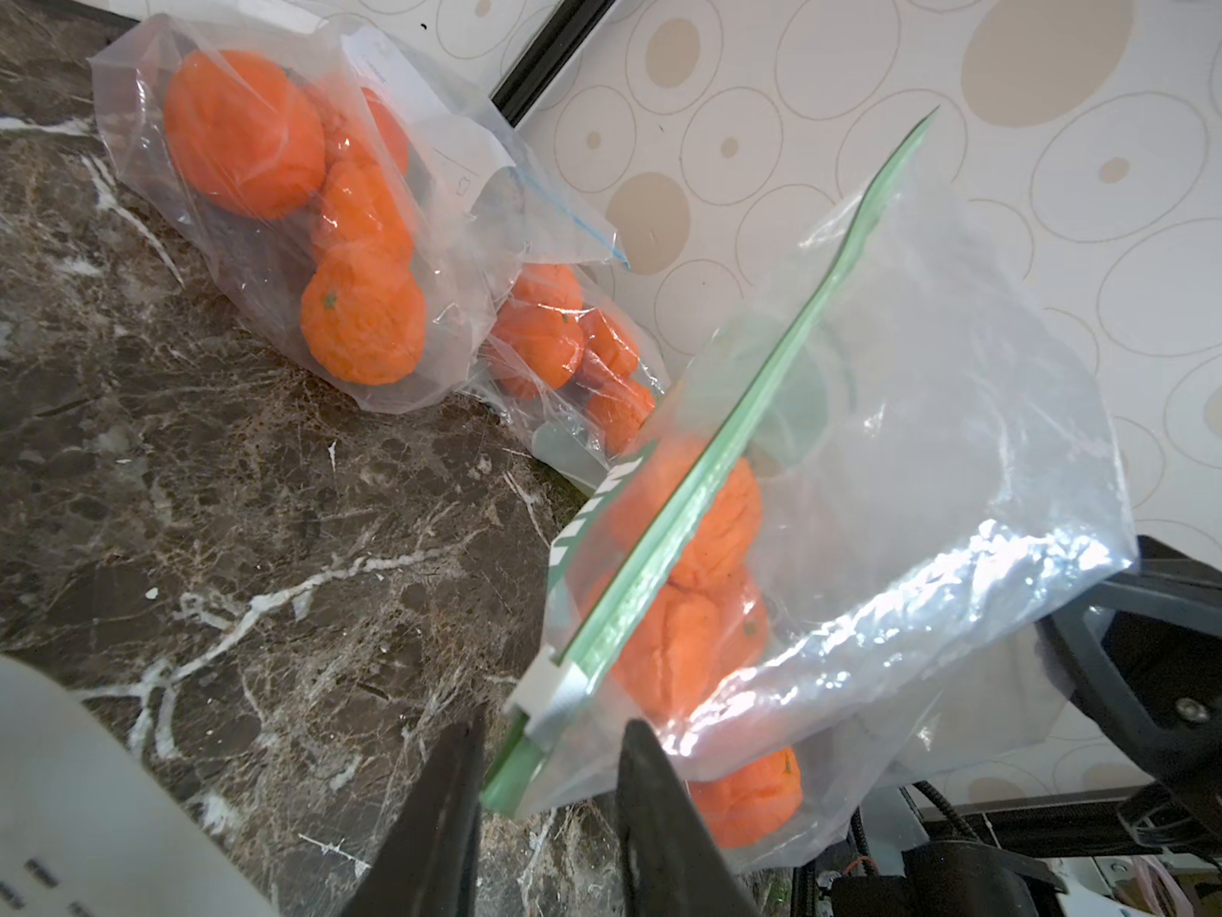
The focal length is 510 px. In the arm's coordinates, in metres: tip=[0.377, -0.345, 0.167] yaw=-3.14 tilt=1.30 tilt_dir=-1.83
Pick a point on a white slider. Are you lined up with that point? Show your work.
White slider: at (544, 691)
Going straight down, the gripper lands at: (546, 747)
Error right in the picture ~ -0.007 m
Error up in the picture ~ 0.006 m
Picture right, in the arm's axes = (cos(yaw), sin(yaw)) = (cos(-3.14), sin(-3.14)) = (-1.000, -0.002)
Picture up, in the arm's axes = (-sin(yaw), cos(yaw)) = (0.002, -1.000)
Move = error right * picture right + error up * picture up = -0.007 * (-1.000, -0.002) + 0.006 * (0.002, -1.000) = (0.007, -0.006) m
Target = tip + move = (0.377, -0.345) + (0.007, -0.006) = (0.384, -0.351) m
Distance to move = sqrt(0.007**2 + (-0.006)**2) = 0.009 m
Lined up (within 0.02 m)? 0.009 < 0.02, so yes
